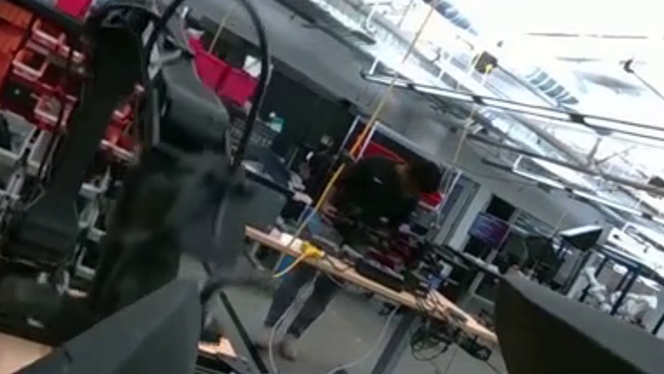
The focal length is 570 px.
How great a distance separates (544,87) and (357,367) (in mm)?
2968

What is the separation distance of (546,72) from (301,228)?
3234 mm

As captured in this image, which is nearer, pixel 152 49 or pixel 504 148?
pixel 152 49

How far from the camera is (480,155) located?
5.282 meters

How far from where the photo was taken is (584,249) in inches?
189.86

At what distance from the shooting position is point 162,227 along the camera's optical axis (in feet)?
1.410

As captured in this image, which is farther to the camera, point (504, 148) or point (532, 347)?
point (504, 148)

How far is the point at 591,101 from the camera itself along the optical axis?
4971 millimetres

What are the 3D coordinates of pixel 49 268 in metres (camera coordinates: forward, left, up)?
(0.665, 0.348, -0.100)

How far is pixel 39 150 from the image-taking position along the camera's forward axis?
194.3 cm

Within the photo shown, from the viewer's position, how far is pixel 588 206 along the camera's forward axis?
17.341 ft

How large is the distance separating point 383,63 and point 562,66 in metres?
1.522

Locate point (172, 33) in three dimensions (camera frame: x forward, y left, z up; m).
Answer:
(0.577, 0.166, 0.159)

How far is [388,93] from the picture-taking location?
5.105m

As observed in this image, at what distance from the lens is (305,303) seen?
3369mm

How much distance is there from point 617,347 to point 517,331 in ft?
0.073

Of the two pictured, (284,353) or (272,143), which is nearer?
(284,353)

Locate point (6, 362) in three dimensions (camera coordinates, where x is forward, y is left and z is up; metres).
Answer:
(0.617, 0.377, -0.203)

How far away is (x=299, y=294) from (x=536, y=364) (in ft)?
10.933

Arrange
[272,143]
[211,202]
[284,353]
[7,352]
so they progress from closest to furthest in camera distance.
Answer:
[211,202] < [7,352] < [284,353] < [272,143]

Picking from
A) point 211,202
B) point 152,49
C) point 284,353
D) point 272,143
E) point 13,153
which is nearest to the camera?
point 211,202

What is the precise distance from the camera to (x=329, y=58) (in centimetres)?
506.1

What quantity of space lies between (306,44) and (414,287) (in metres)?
2.814
